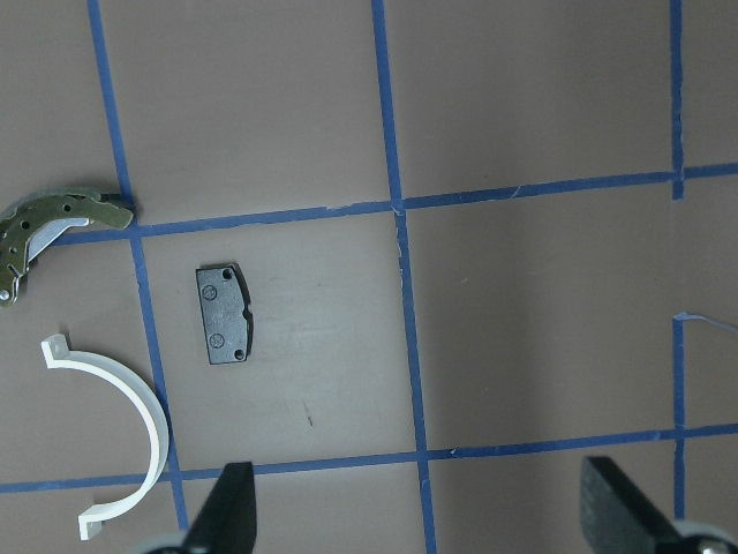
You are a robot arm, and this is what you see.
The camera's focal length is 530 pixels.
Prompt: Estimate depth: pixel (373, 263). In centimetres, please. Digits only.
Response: 47.9

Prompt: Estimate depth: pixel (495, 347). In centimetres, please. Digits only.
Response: 48.9

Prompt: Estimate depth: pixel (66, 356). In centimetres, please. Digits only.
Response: 48.6

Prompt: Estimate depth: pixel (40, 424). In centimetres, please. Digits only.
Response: 51.4

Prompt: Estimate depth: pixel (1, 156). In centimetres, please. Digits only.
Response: 47.3

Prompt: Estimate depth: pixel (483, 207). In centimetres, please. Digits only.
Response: 46.8

